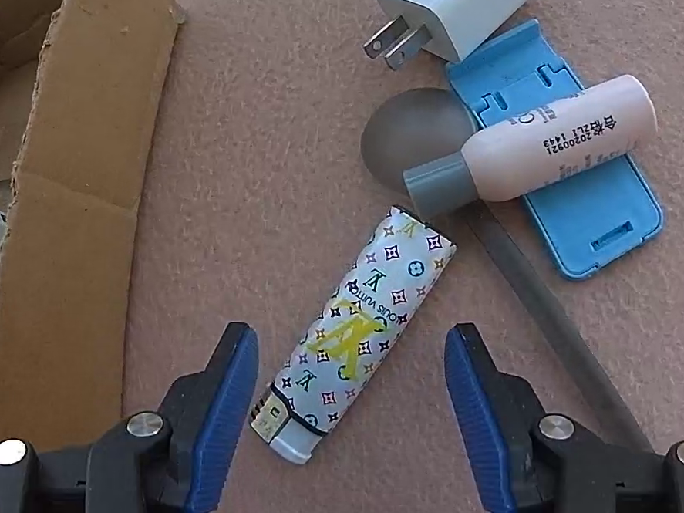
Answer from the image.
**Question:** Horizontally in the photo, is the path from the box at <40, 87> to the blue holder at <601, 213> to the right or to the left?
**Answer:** Right.

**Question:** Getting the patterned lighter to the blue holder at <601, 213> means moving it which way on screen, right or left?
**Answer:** Right.

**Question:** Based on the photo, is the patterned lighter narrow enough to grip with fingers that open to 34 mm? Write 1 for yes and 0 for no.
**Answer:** 1

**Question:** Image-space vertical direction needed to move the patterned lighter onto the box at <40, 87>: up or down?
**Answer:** Up.

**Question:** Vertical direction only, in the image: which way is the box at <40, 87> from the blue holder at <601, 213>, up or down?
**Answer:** Up.

